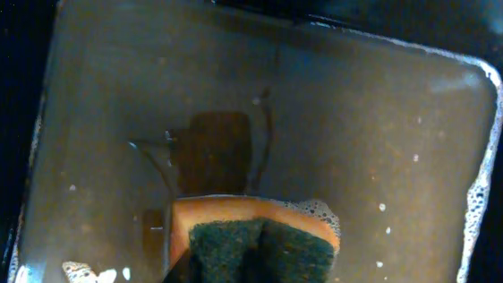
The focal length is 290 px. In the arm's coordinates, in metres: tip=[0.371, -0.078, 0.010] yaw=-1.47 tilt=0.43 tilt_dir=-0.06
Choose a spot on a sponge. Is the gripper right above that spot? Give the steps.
Sponge: at (223, 225)
Going straight down, the gripper lands at: (215, 249)
Gap right in the image ≈ 0.001 m
Gap up in the image ≈ 0.015 m
Image right, in the arm's axes = (cos(yaw), sin(yaw)) = (cos(-1.47), sin(-1.47)) = (0.101, -0.995)
Image up, in the arm's axes = (-sin(yaw), cos(yaw)) = (0.995, 0.101)
Move = gap right × image right + gap up × image up = 0.001 × (0.101, -0.995) + 0.015 × (0.995, 0.101) = (0.015, 0.001) m
New position = tip + move = (0.371, -0.078) + (0.015, 0.001) = (0.386, -0.077) m
Length of the move = √(0.015² + 0.001²) = 0.015 m
Lined up (within 0.02 m)? 0.015 < 0.02, so yes
